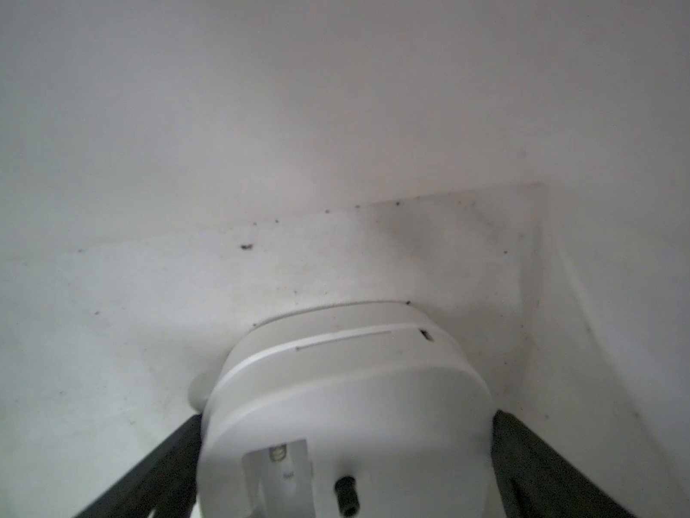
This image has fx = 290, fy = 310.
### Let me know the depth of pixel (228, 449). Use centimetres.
7.7 cm or so.

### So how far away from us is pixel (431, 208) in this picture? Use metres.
I'd estimate 0.103 m.

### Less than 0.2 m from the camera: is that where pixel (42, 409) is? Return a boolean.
true

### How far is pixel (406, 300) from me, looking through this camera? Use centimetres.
The camera is 10.9 cm from pixel (406, 300).

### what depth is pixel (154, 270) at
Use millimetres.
95 mm.

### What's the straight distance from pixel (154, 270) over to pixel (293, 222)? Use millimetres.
They're about 45 mm apart.

